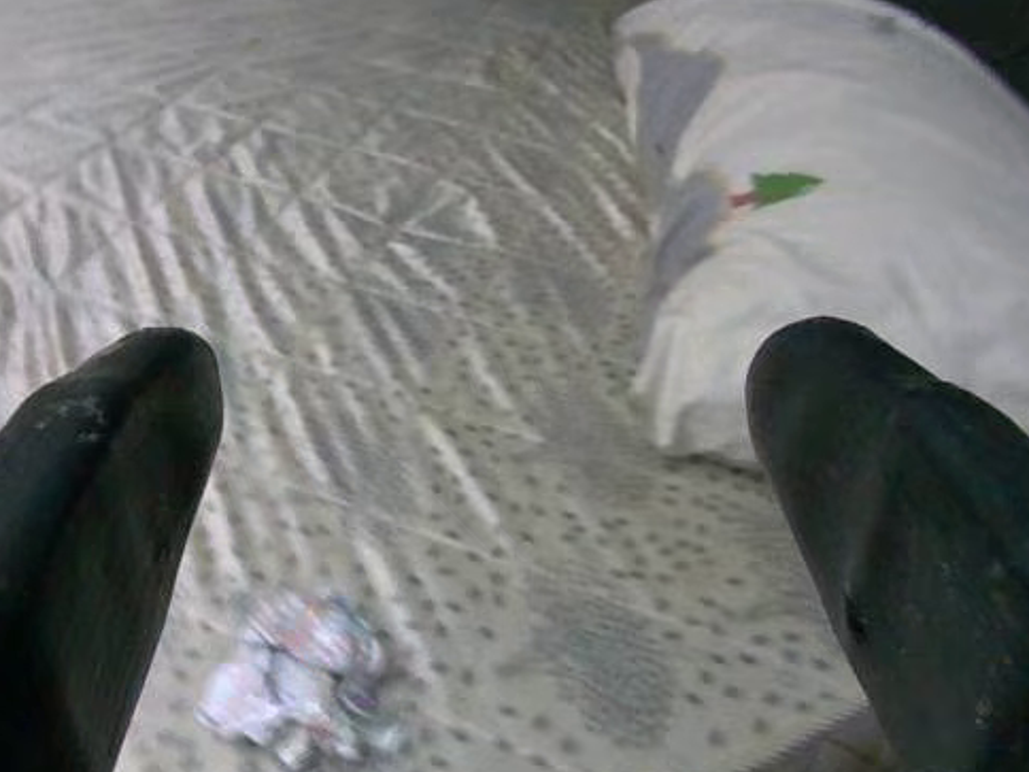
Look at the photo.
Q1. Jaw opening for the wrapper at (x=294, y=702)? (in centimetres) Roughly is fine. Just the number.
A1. 9

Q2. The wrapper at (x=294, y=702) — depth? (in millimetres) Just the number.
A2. 399

